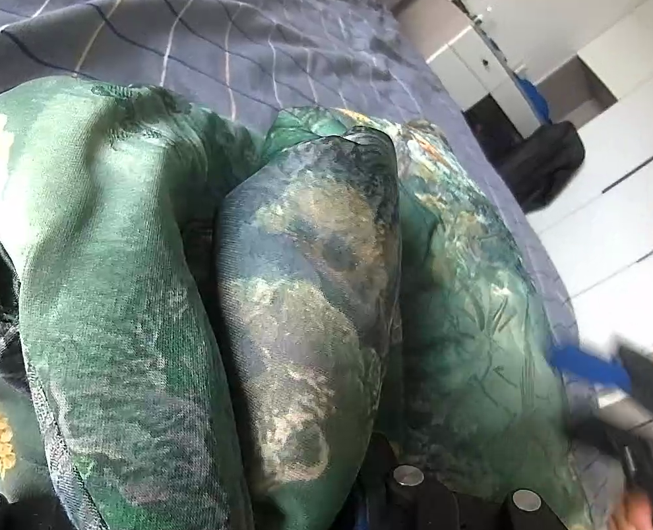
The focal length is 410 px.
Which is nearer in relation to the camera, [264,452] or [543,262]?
[264,452]

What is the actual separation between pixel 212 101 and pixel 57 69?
0.327ft

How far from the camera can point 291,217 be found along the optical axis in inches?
3.50

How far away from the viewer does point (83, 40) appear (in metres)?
0.158

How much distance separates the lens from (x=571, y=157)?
1.896 m

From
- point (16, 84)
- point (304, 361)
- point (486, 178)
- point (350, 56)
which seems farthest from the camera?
point (486, 178)

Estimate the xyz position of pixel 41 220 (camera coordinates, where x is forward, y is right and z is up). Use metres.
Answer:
(0.062, -0.052, 0.009)

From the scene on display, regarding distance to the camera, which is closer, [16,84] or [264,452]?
[264,452]

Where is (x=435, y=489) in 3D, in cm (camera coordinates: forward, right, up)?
(7.4, 2.5, -4.6)

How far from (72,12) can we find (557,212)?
2.531 metres

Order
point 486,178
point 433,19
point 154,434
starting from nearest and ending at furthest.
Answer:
point 154,434 → point 486,178 → point 433,19

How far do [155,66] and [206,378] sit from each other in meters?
0.205

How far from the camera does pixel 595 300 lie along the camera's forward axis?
6.252 feet

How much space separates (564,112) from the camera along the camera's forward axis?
238.4 cm

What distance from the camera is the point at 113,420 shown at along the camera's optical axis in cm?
5.4

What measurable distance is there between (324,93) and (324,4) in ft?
1.351

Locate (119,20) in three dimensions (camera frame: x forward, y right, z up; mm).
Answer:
(184, -111, 147)

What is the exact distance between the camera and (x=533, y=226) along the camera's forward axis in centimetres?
226.3

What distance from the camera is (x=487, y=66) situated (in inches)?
63.72

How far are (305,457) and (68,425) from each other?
0.042m

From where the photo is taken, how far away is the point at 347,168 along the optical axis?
9.9 centimetres

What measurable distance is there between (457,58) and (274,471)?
6.133 feet
